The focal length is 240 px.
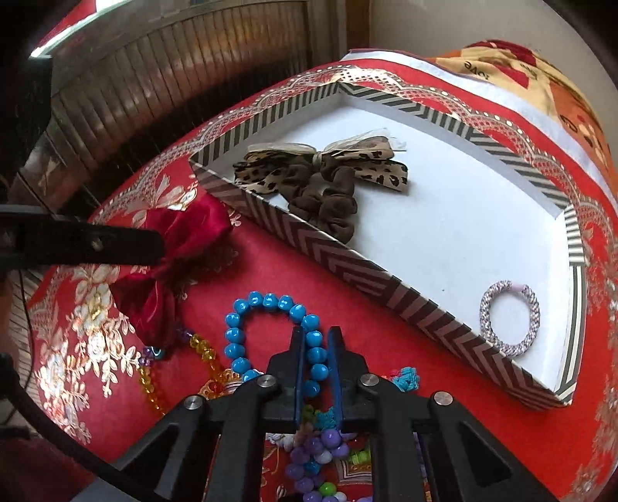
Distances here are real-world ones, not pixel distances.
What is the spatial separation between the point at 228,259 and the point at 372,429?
136 millimetres

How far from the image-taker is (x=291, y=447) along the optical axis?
0.306 feet

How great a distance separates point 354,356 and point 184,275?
129 millimetres

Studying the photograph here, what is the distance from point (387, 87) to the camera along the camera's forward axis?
0.263 metres

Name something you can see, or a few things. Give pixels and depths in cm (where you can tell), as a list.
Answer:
- amber strand (208, 356)
- desk (489, 415): 9.5 cm
- blue bead bracelet (270, 336)
- striped tray (347, 266): 12.2 cm

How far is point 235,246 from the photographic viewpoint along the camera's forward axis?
0.162 meters

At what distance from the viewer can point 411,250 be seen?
15.1 cm

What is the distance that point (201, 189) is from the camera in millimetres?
199

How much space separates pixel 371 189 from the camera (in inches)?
7.01

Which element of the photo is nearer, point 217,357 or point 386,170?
point 217,357

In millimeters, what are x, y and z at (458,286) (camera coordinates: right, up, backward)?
(97, -8, -135)

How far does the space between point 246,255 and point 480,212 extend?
0.196 m

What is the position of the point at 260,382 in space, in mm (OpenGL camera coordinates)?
(-17, -37, -74)

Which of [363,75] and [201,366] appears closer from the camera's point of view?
[201,366]

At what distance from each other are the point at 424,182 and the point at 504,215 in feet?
0.283

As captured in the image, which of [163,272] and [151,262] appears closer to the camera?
[151,262]

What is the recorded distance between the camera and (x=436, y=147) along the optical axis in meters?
0.208

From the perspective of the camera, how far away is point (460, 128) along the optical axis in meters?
0.188
